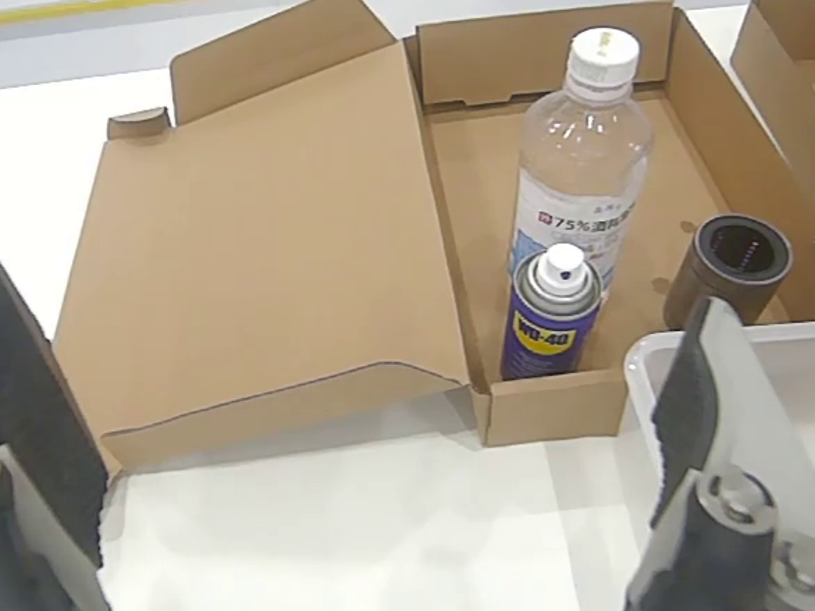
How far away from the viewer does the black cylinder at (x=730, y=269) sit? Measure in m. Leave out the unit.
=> 0.352
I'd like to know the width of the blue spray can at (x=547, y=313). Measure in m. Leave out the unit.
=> 0.043
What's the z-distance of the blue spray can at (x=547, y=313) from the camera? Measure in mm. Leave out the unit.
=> 321
